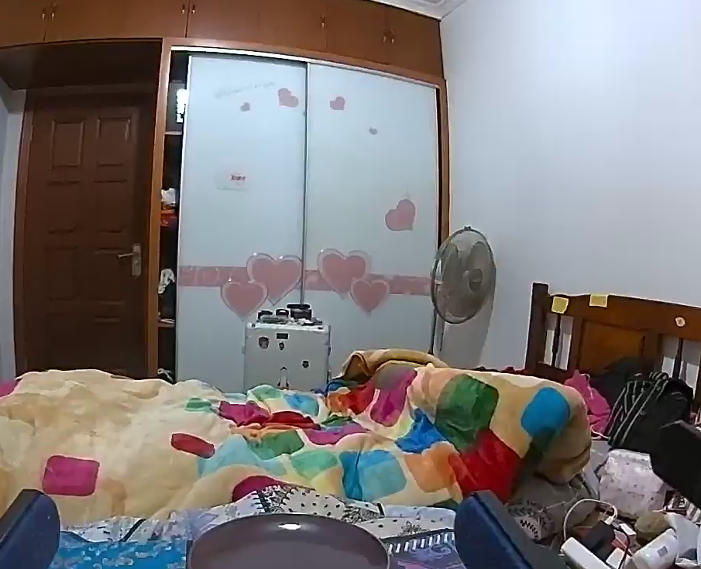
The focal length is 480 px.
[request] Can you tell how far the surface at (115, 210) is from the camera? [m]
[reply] 2.56 m
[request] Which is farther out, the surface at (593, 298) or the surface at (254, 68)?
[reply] The surface at (254, 68)
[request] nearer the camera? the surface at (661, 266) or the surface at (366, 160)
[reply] The surface at (661, 266)
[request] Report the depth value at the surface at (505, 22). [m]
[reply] 2.05 m
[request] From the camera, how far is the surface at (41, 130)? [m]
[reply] 2.39 m
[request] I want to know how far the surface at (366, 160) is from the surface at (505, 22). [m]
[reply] 1.07 m
